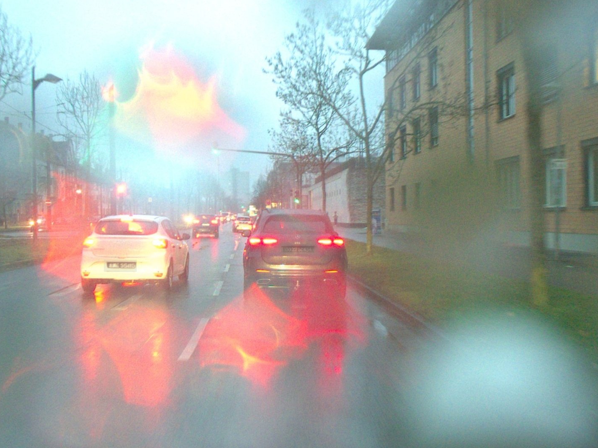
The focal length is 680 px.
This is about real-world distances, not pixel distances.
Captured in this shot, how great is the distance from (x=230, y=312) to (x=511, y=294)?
182 inches

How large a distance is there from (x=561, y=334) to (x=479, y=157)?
23.8m

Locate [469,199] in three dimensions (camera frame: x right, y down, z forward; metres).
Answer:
(8.11, -1.10, 32.19)

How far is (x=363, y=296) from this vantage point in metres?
11.3

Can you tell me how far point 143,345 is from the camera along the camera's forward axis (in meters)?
12.8

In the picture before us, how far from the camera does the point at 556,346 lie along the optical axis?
7.07m

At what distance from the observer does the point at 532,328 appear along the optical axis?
26.6ft

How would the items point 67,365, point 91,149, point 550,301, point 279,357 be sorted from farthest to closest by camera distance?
point 91,149 > point 67,365 > point 279,357 > point 550,301

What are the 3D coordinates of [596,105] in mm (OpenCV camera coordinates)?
(8862, -3365, 19967)

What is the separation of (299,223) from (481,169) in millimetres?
20680

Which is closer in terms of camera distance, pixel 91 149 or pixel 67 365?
pixel 67 365

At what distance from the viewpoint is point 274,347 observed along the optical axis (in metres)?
11.2

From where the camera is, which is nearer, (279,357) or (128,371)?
(279,357)

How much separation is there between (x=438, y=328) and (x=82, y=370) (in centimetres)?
690

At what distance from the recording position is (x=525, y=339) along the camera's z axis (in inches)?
296

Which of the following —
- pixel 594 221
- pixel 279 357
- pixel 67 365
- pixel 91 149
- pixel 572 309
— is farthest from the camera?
pixel 91 149

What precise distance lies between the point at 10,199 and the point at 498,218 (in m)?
52.8

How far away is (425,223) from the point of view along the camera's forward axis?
40.0 metres

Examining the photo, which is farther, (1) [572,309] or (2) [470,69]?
(2) [470,69]

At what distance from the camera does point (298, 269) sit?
11.4 metres

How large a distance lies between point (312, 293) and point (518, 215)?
16852 mm

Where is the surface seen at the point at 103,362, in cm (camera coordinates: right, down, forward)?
(-358, 241, 1265)

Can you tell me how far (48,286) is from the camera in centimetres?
1249
